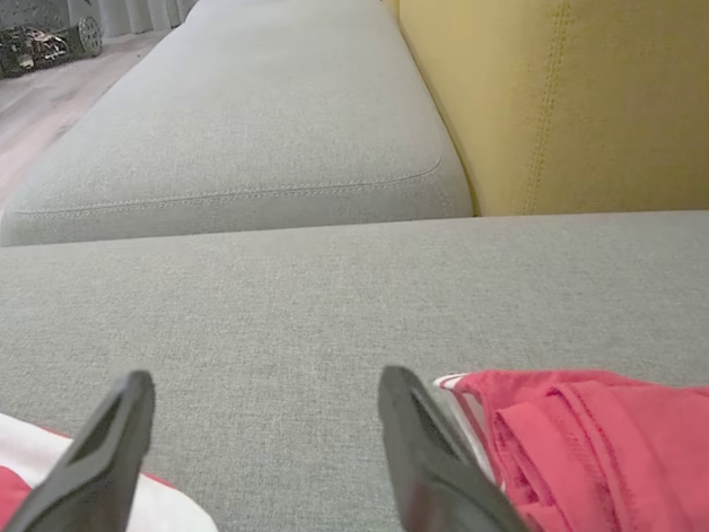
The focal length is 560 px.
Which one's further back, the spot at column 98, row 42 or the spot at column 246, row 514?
the spot at column 98, row 42
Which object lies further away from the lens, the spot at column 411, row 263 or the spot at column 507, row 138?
the spot at column 507, row 138
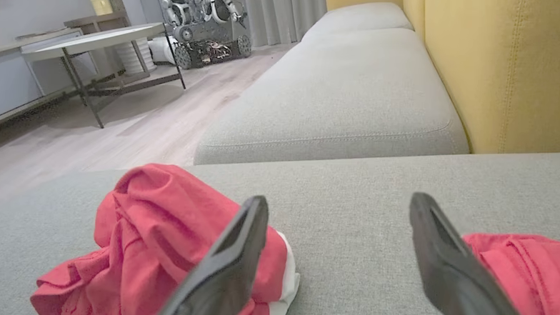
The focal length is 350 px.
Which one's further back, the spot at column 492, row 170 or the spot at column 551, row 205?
the spot at column 492, row 170
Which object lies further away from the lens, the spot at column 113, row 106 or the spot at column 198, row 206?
the spot at column 113, row 106
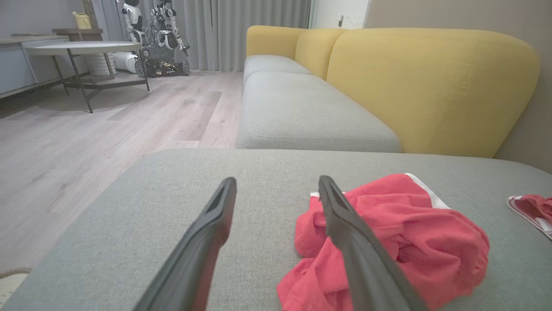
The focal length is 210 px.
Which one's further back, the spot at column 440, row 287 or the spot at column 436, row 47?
the spot at column 436, row 47
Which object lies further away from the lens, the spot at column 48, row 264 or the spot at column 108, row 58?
the spot at column 108, row 58
